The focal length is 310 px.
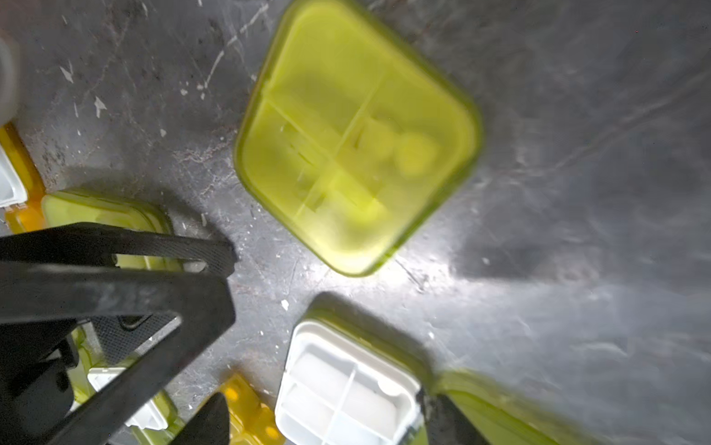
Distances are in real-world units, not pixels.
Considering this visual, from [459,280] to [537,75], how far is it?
0.229 ft

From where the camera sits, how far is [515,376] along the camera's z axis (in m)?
0.133

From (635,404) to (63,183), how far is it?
0.331 metres

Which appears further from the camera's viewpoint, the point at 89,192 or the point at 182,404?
the point at 182,404

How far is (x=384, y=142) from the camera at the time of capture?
0.326 feet

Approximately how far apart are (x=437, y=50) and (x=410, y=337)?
0.365 ft

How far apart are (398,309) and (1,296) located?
0.421 ft

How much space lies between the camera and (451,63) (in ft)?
0.336

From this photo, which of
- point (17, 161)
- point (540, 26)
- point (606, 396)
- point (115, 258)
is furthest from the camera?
point (17, 161)

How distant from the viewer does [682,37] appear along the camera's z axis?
3.29 inches

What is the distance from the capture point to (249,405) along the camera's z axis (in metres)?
0.202

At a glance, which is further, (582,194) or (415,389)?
(415,389)

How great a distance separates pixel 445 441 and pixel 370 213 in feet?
0.220

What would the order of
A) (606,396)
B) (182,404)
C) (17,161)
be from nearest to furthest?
(606,396) → (17,161) → (182,404)

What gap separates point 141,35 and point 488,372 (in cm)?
21.1

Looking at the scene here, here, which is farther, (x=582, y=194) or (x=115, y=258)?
(x=115, y=258)

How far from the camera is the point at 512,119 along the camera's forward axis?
10.2cm

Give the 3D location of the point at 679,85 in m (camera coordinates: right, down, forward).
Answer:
(0.083, -0.033, 0.087)

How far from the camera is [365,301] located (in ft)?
0.484

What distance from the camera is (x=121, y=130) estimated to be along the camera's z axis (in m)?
0.165

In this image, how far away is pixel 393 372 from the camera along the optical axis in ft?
0.468

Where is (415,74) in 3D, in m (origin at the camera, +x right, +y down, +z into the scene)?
(0.016, -0.038, 0.089)

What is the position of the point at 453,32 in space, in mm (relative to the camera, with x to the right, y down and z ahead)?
(30, -54, 99)
